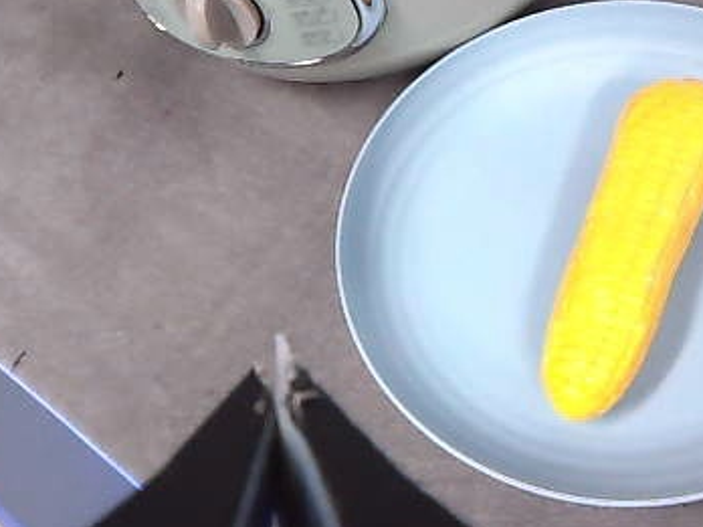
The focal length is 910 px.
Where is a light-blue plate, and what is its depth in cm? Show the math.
Position in the image: (471, 184)
Endpoints: (622, 3), (622, 503)
Apparent size = 503 − 3 = 500 px
Actual size ≈ 19.6 cm
Distance = focal length × actual size / apparent size = 910 × 19.6 / 500 = 35.7 cm
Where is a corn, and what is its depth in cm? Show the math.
Position in the image: (673, 140)
Endpoints: (558, 412), (698, 81)
Apparent size = √((698 − 558)² + (412 − 81)²) = 359 px
Actual size ≈ 13.0 cm
Distance = focal length × actual size / apparent size = 910 × 13.0 / 359 = 33.0 cm
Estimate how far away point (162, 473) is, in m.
0.096
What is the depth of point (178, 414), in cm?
38.5
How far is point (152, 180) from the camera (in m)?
0.443
